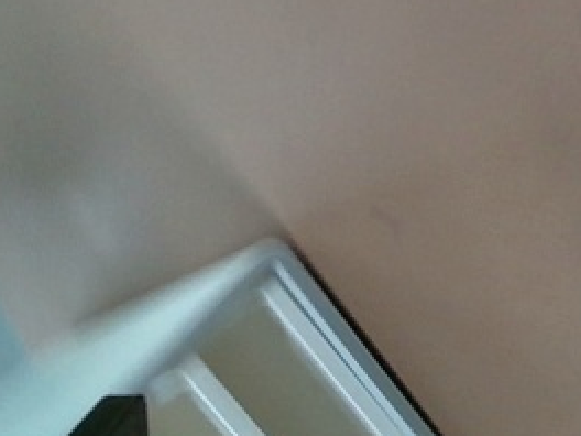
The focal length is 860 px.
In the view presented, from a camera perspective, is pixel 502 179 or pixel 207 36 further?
pixel 207 36

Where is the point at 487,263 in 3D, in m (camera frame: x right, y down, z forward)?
(0.095, 0.022, 0.408)

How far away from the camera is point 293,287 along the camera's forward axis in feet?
1.633

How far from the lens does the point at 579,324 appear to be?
393 millimetres

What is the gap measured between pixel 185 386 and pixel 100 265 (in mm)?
240

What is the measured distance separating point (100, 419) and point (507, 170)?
25.4 cm

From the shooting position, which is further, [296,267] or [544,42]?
[296,267]

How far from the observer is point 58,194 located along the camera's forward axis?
2.134 ft

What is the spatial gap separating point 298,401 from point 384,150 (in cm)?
17.5

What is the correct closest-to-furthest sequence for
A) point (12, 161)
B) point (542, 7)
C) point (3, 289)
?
point (542, 7), point (12, 161), point (3, 289)

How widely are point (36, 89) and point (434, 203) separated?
0.982ft

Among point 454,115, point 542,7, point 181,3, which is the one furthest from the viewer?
point 181,3

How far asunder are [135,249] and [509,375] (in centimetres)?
28.9

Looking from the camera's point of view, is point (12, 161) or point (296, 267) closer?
point (296, 267)

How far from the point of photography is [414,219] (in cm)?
42.4

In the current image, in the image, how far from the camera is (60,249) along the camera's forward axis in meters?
0.702

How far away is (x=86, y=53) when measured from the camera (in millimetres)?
522

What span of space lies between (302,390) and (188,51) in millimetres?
204

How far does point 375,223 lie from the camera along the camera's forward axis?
44.5 centimetres

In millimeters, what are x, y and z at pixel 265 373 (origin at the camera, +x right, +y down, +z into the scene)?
(-12, 85, 496)

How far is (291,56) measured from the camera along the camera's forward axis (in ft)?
1.350

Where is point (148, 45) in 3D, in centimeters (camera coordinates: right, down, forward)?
(-7.6, -9.5, 48.0)

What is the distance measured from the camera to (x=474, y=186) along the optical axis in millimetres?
385
